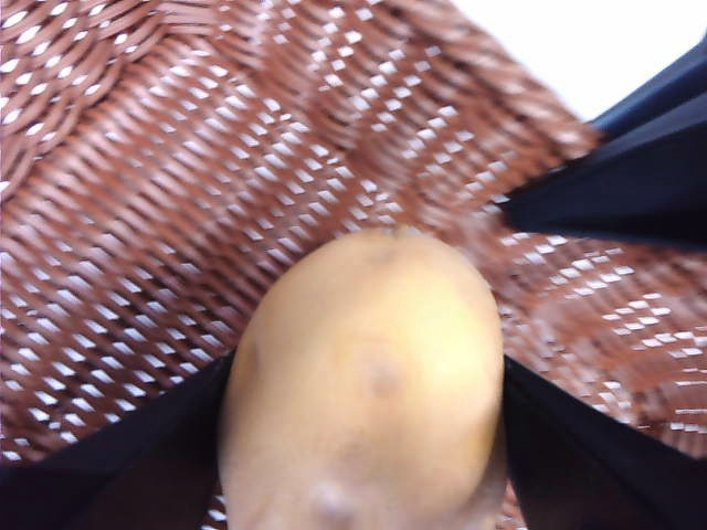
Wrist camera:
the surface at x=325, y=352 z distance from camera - 3.8 in
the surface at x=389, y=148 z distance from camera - 7.2 in
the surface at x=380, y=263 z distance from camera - 4.2 in
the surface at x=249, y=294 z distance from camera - 7.1 in
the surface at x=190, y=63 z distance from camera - 7.1 in
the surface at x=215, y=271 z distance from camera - 7.0 in
